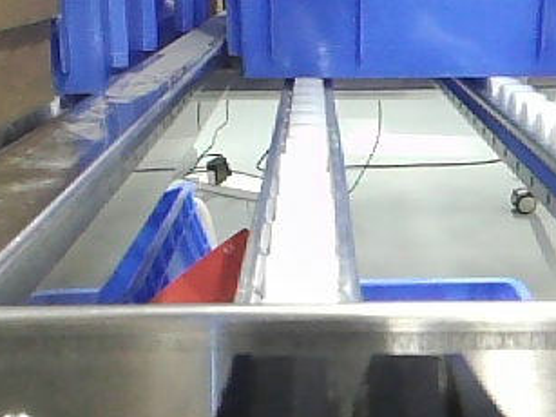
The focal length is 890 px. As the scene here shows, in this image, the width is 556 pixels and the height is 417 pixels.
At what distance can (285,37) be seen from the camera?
69.0cm

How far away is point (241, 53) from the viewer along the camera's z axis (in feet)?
2.32

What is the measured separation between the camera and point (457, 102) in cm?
73.8

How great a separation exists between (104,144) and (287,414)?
1.082 ft

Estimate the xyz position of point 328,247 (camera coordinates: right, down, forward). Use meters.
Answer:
(0.016, 0.013, 0.288)

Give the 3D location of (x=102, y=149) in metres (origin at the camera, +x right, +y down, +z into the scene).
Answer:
(-0.077, -0.026, 0.401)

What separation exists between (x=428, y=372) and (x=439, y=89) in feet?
2.29

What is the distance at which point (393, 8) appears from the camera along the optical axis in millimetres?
677

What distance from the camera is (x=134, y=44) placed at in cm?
74.3

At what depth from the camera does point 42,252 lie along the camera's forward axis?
302 mm

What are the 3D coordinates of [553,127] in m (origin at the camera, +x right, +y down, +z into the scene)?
(0.170, -0.050, 0.544)

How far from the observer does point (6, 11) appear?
1.511 feet

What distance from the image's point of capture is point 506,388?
19.6 cm

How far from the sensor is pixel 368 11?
68.0cm
